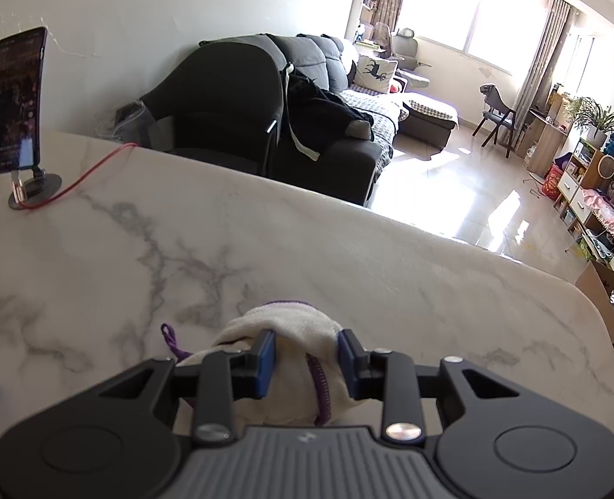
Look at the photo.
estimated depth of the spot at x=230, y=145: 91.0 cm
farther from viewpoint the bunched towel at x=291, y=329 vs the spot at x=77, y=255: the spot at x=77, y=255
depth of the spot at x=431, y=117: 267.9 cm
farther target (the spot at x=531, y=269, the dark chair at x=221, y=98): the dark chair at x=221, y=98
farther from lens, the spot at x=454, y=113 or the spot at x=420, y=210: the spot at x=454, y=113
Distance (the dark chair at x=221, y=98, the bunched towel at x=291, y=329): 93.1 cm
